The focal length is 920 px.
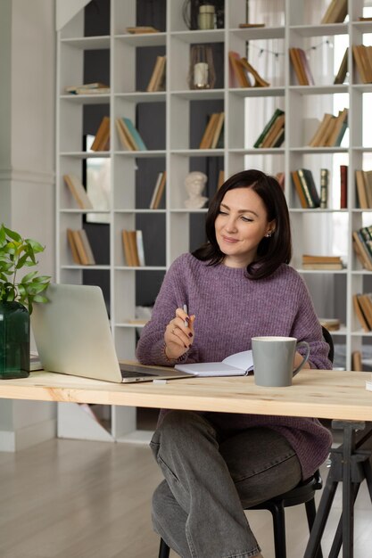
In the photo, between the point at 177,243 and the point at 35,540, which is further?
the point at 177,243

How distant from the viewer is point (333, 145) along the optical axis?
15.4ft

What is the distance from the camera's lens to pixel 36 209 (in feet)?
16.1

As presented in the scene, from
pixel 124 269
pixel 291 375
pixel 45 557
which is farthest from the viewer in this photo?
pixel 124 269

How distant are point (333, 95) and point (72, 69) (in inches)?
146

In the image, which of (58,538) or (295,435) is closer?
(295,435)

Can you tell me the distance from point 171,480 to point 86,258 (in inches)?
123

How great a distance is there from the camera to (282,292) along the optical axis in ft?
7.95

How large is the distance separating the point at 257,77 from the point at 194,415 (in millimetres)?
2935

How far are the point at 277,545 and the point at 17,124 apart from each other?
306 centimetres

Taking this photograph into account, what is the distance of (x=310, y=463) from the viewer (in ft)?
7.43

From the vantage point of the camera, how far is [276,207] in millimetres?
2496

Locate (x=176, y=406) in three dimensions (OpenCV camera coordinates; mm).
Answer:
(-19, 244, 1758)

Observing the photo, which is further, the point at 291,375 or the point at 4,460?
the point at 4,460

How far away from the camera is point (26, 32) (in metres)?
4.75

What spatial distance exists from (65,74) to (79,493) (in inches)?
92.9

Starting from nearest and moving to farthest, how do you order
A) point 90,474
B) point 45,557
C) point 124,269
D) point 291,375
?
point 291,375 → point 45,557 → point 90,474 → point 124,269

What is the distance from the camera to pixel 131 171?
5105 millimetres

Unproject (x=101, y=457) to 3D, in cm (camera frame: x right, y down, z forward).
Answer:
(-42, 89, 457)

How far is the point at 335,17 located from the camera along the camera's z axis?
184 inches

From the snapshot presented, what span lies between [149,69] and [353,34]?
9.91 feet

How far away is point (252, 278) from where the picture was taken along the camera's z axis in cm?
244

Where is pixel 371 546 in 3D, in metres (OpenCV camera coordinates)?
(0.66, 0.95, 3.24)
